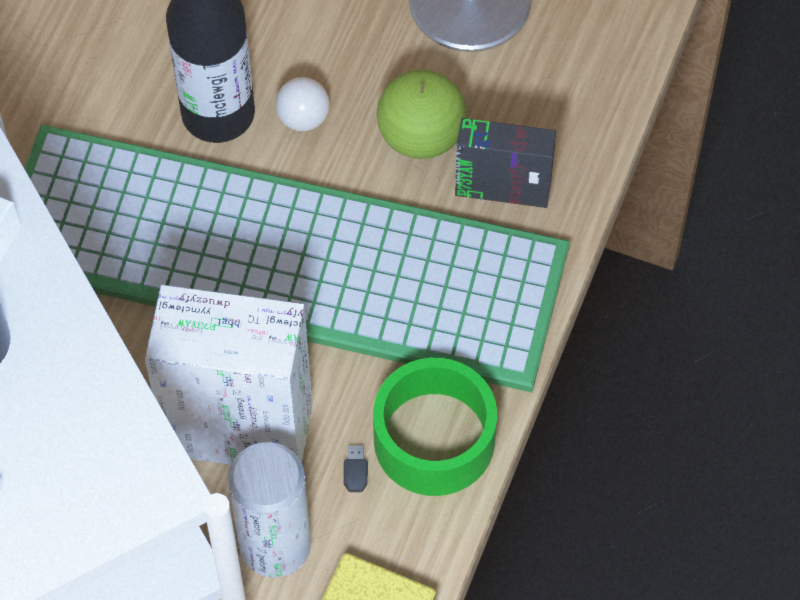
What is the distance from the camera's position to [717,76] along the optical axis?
2.75m

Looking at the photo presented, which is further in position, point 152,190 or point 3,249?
point 152,190

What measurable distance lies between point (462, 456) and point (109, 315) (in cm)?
30.9

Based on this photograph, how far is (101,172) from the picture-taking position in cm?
194.6

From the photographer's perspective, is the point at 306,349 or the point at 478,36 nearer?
the point at 306,349

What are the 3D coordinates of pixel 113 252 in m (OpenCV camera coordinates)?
(-0.223, -0.037, 1.913)

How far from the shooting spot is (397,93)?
1.93 meters

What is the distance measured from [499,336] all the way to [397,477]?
13.9 cm

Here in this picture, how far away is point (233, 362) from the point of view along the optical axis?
5.579ft

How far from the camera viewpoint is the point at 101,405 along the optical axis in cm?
155.3

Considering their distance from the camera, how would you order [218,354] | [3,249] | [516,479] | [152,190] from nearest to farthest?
1. [3,249]
2. [218,354]
3. [152,190]
4. [516,479]

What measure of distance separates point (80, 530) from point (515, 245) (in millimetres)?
525

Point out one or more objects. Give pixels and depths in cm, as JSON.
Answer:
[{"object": "ball", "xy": [302, 104], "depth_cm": 194.7}, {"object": "box", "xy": [230, 371], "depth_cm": 169.9}]

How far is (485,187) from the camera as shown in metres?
1.93

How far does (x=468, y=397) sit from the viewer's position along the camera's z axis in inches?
73.10

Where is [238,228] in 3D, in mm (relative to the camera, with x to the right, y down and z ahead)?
(-126, -56, 1922)

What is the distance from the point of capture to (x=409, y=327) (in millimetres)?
1886

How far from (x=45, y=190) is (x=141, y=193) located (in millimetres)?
76
